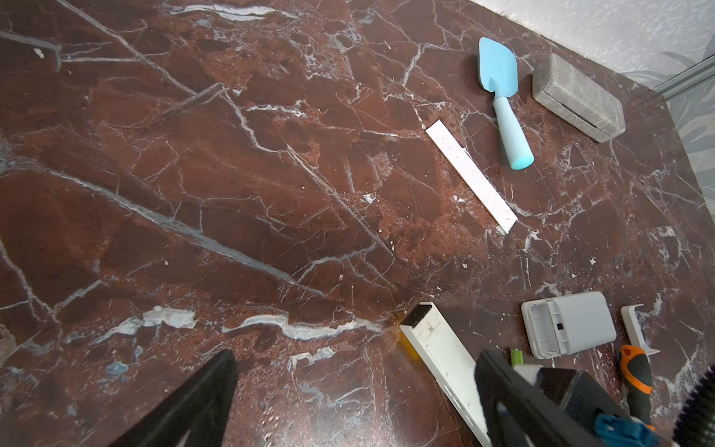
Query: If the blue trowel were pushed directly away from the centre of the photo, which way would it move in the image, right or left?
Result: right
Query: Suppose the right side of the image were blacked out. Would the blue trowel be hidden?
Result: yes
